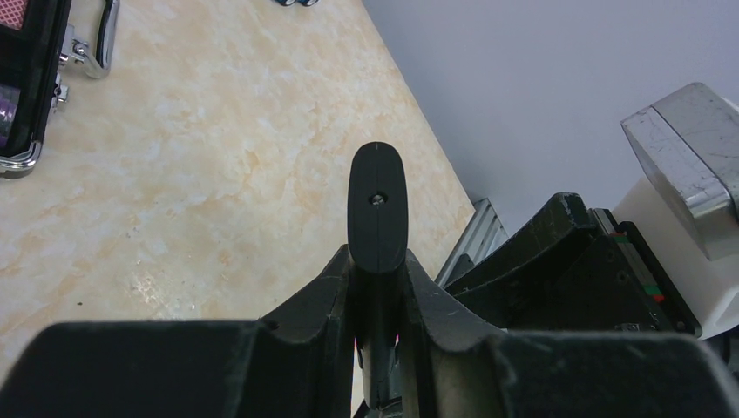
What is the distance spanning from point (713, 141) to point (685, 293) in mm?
60

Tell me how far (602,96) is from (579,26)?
124 millimetres

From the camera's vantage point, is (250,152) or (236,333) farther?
(250,152)

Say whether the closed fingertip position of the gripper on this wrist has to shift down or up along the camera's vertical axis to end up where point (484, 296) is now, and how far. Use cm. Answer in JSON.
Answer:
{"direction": "down", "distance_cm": 2.4}

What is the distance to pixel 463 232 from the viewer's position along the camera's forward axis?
70.3 centimetres

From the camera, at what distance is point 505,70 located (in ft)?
2.28

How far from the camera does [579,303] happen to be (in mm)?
163

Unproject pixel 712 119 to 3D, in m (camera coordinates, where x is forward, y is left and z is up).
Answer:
(0.105, -0.095, 0.025)

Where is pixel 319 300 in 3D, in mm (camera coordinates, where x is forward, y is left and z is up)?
(93, 14, -23)

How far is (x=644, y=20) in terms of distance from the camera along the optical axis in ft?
1.89

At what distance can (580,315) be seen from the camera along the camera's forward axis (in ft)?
0.53

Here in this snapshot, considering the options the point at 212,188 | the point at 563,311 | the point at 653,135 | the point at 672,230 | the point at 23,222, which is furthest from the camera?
the point at 212,188

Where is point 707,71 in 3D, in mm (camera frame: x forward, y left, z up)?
(568, -505, 209)

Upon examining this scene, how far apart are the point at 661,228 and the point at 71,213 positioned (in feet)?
1.13

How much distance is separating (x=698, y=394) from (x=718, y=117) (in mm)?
107

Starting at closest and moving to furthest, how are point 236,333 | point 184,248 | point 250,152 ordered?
point 236,333 → point 184,248 → point 250,152

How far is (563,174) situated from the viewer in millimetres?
731

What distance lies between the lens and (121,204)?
0.29m

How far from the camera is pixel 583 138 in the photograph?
686 mm

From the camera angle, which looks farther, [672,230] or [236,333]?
[672,230]

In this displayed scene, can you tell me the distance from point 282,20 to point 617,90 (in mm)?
551

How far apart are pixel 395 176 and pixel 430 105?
0.73 m

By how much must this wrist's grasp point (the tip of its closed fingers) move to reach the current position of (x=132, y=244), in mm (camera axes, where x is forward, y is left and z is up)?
(135, 185, -7)

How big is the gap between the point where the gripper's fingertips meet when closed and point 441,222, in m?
0.52

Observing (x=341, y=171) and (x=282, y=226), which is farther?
(x=341, y=171)

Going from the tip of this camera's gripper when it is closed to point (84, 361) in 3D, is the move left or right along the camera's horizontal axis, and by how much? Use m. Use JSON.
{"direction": "left", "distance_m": 0.026}

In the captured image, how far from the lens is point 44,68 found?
9.55 inches
